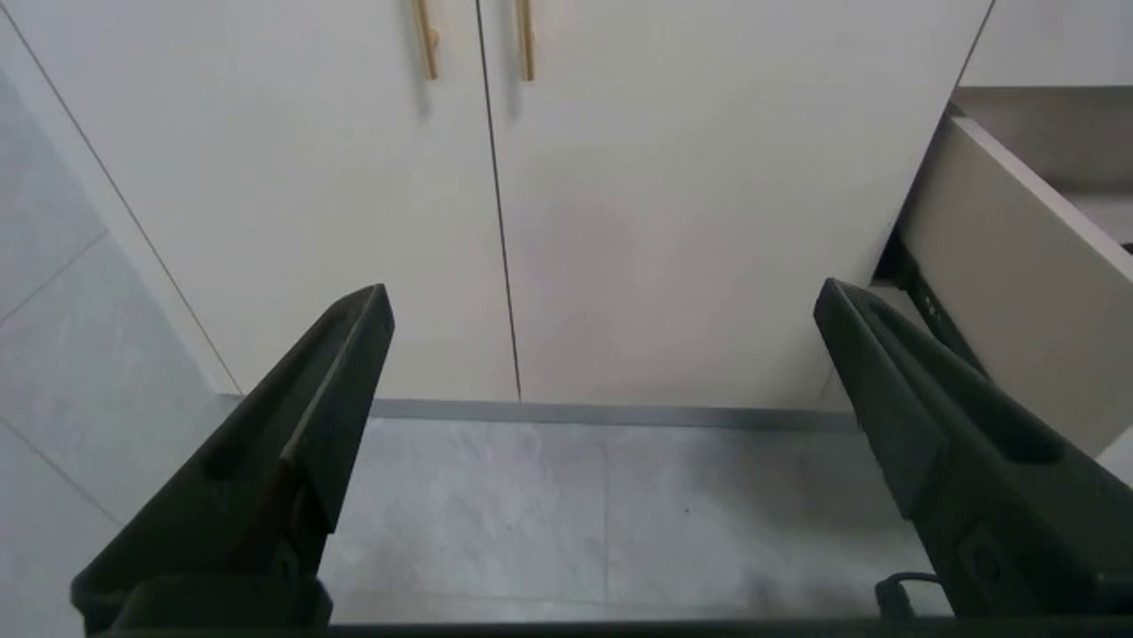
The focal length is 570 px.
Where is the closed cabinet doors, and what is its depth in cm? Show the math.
Pixel: (673, 178)
Edges: (501, 203), (900, 203)
Apparent span = 900 - 501 = 399 px
Actual span: about 40.4 cm
Depth = focal length * actual span / apparent span = 570 * 40.4 / 399 = 57.7 cm
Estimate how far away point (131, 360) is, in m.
0.66
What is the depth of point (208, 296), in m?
0.68
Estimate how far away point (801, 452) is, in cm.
86.4
